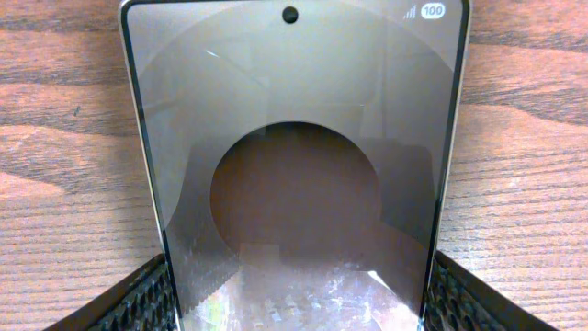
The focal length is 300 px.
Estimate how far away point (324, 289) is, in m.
0.084
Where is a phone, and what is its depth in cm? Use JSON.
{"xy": [297, 91], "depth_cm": 6.7}
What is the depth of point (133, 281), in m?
0.070
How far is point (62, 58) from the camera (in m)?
0.076
